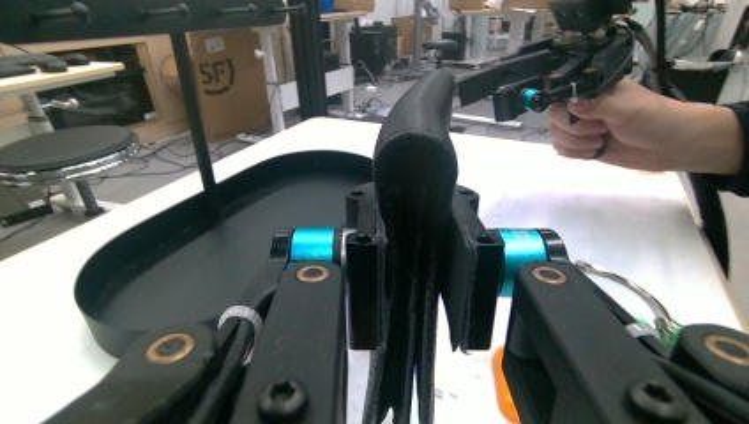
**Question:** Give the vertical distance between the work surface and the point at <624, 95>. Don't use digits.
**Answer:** Twelve centimetres.

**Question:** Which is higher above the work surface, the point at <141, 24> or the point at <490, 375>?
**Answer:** The point at <141, 24>.

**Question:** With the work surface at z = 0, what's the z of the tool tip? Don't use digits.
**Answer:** Thirteen centimetres.

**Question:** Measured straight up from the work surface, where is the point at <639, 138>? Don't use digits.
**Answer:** Eight centimetres.

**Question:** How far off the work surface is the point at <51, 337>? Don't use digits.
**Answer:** Zero centimetres.

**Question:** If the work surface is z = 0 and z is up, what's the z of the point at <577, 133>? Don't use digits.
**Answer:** Eight centimetres.

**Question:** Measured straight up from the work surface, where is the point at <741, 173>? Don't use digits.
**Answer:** Five centimetres.

